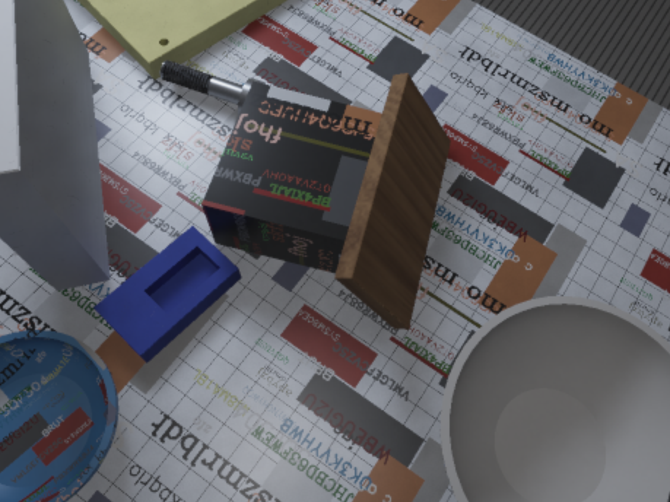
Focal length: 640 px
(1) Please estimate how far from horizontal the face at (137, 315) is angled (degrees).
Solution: 0
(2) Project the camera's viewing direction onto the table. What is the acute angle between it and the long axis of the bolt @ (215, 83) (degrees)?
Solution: 72
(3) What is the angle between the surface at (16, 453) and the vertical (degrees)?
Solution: 90
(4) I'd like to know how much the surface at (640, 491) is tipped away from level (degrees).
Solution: 47
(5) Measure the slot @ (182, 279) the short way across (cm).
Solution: 2
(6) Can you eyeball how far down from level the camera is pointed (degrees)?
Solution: 67
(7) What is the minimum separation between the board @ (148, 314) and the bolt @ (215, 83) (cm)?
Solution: 10
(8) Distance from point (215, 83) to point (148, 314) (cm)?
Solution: 18
